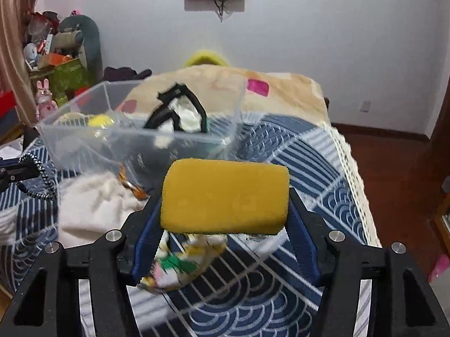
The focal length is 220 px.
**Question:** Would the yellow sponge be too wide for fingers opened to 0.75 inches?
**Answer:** yes

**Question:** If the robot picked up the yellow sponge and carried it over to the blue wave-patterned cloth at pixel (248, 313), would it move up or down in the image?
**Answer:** down

